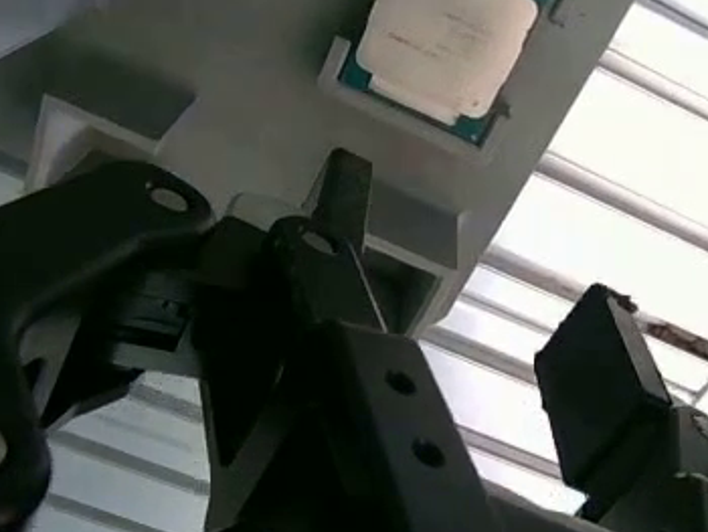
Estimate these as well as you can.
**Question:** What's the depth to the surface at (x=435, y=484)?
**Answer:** approx. 7.4 cm

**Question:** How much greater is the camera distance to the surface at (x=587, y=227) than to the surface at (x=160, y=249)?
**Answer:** approx. 17.5 cm

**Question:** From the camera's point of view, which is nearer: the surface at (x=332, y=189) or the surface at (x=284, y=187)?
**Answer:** the surface at (x=332, y=189)

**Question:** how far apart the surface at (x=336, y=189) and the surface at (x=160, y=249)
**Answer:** approx. 4.2 cm

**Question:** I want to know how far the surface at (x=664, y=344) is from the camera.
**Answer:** approx. 29.6 cm

